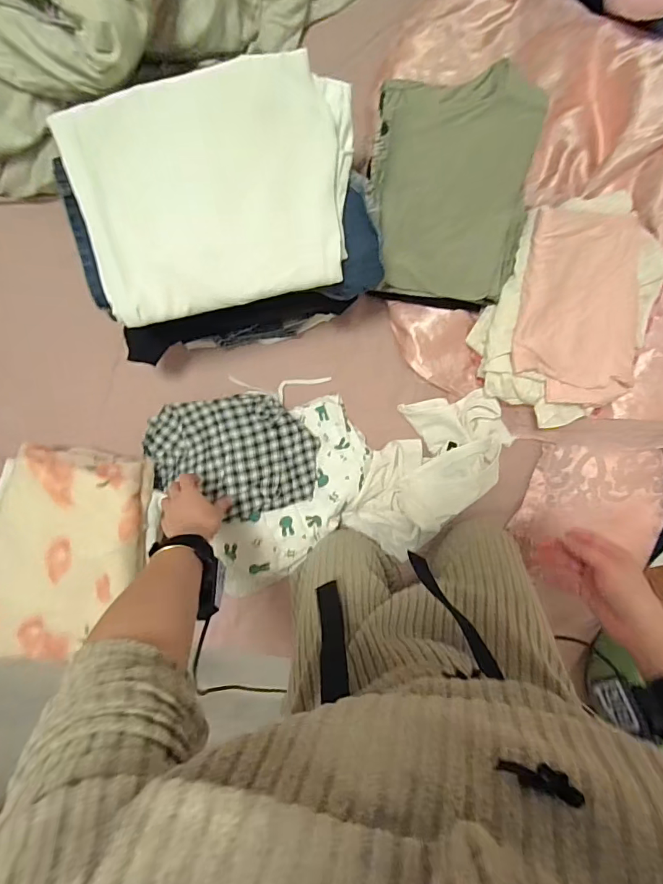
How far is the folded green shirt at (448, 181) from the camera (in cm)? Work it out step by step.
Opposite edges: (494, 64), (494, 303)
Actual size ~ 34.4 cm
Apparent size = 303 - 64 = 239 px
Focal length ~ 440 px
Distance from the camera = focal length * actual size / apparent size = 440 * 34.4 / 239 = 63.3 cm
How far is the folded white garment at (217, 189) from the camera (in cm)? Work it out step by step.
Opposite edges: (74, 197), (353, 119)
Actual size ~ 34.6 cm
Apparent size = sqrt((353 - 74)**2 + (197 - 119)**2) = 290 px
Distance from the camera = focal length * actual size / apparent size = 440 * 34.6 / 290 = 52.5 cm
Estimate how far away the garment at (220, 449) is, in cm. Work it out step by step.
Opposite edges: (142, 450), (318, 450)
Actual size ~ 28.7 cm
Apparent size = 318 - 142 = 176 px
Distance from the camera = focal length * actual size / apparent size = 440 * 28.7 / 176 = 71.8 cm
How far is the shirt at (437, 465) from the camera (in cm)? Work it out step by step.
Opposite edges: (481, 389), (394, 558)
Actual size ~ 32.9 cm
Apparent size = sqrt((481 - 394)**2 + (558 - 389)**2) = 190 px
Distance from the camera = focal length * actual size / apparent size = 440 * 32.9 / 190 = 76.2 cm
